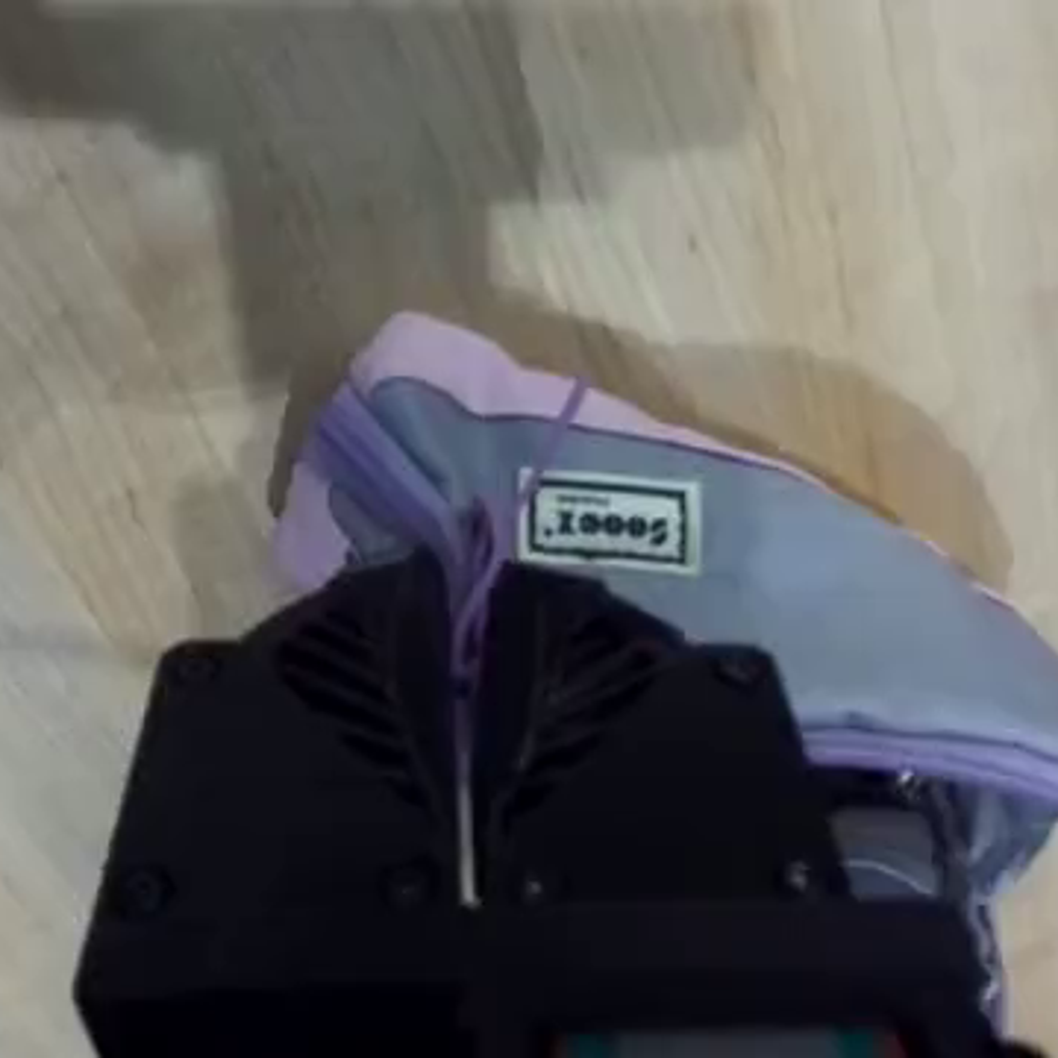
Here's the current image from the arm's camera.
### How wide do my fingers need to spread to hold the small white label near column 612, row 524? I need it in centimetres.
1.9 centimetres

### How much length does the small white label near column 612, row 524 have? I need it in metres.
0.036 metres

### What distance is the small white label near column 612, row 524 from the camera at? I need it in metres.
0.211 metres

